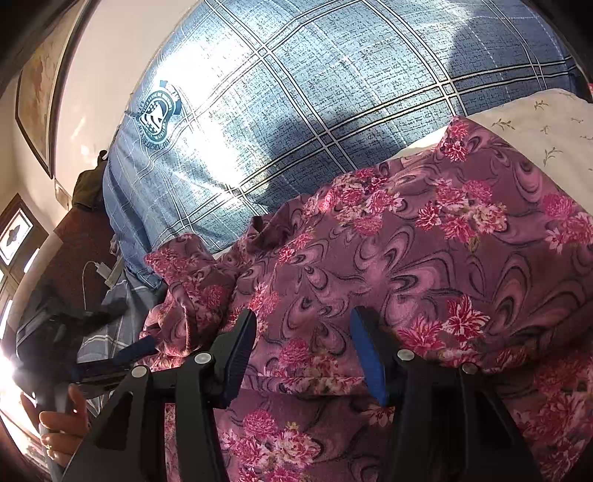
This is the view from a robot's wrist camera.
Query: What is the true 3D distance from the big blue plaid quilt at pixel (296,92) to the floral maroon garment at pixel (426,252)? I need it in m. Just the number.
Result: 0.220
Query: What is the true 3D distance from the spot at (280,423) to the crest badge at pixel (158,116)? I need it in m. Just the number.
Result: 0.453
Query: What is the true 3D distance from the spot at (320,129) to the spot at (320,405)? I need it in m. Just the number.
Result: 0.248
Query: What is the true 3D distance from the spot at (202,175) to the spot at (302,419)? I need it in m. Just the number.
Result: 0.337
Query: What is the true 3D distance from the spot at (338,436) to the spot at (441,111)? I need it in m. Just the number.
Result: 0.268
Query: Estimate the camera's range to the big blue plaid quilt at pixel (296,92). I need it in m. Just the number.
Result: 0.211
